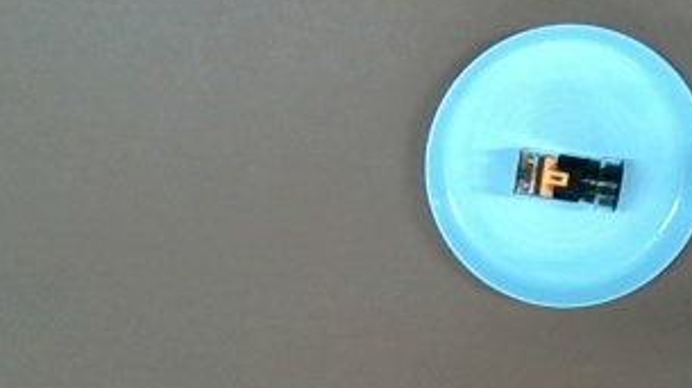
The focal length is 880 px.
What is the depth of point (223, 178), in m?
0.604
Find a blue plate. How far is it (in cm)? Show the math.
Location: (572, 89)
Edges: (567, 26), (567, 307)
Apparent size = 307 - 26 = 281 px
Physical size ≈ 18.7 cm
Depth = focal length * physical size / apparent size = 880 * 18.7 / 281 = 58.6 cm
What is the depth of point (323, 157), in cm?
59.9
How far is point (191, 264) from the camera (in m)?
0.613
